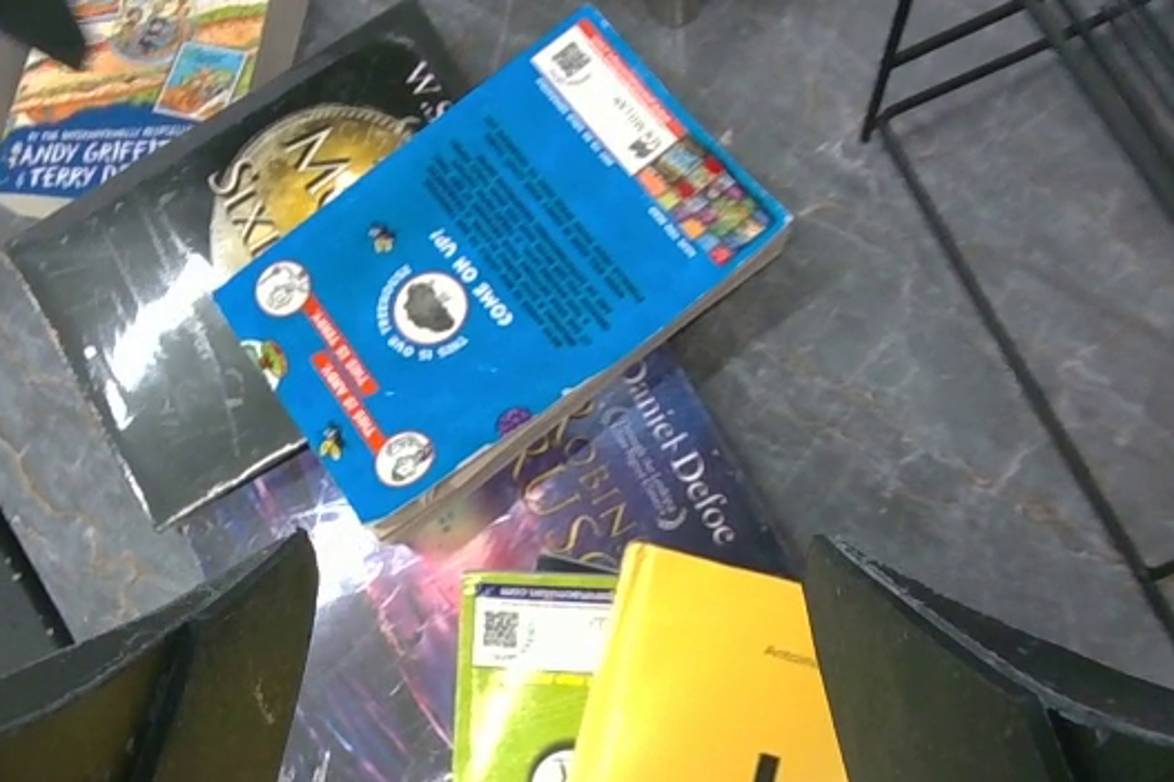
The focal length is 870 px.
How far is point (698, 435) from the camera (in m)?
0.344
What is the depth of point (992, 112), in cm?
37.4
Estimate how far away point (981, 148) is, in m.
0.371
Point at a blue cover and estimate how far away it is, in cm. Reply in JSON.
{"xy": [562, 214], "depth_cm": 34.3}
